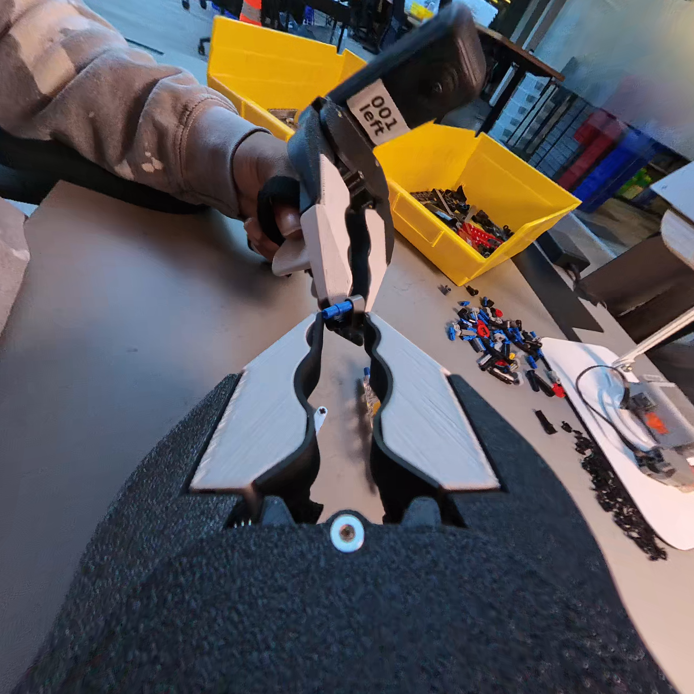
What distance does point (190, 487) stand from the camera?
0.207 ft

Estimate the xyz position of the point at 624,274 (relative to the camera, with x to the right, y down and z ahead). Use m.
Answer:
(1.742, -0.457, 1.826)

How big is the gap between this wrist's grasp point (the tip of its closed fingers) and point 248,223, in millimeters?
132

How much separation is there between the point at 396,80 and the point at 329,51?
1.491ft

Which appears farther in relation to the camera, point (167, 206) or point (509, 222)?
point (509, 222)

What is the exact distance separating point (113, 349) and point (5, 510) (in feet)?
0.295

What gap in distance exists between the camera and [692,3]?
2.987 meters

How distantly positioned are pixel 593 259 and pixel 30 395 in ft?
13.231

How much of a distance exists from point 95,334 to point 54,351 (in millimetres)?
21

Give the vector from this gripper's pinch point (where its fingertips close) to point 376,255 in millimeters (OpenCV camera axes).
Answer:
(19, -44, 34)

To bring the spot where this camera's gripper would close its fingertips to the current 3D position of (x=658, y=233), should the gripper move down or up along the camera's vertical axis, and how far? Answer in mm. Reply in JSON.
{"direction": "up", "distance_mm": 598}

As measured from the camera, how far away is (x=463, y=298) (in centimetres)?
36.8

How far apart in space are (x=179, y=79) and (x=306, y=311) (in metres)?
0.210

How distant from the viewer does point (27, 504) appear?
132mm

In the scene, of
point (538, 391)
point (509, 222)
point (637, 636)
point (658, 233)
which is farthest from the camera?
point (658, 233)

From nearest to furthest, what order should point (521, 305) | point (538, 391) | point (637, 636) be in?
point (637, 636), point (538, 391), point (521, 305)

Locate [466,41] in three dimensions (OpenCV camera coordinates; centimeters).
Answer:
(6.3, -16.0, 15.2)

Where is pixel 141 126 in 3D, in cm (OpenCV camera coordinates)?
(-16.3, -17.5, 23.1)

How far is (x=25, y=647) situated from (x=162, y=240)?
0.820ft

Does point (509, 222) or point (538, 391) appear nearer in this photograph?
point (538, 391)

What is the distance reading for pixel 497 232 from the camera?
1.700 ft

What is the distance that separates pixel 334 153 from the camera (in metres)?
0.182

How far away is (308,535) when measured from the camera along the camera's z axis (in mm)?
51

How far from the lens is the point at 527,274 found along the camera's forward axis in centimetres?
48.3

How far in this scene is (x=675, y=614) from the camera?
0.699 ft

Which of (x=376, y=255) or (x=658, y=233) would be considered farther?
(x=658, y=233)

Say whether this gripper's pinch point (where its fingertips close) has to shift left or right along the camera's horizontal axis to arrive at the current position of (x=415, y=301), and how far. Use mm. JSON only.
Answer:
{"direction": "right", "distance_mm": 77}
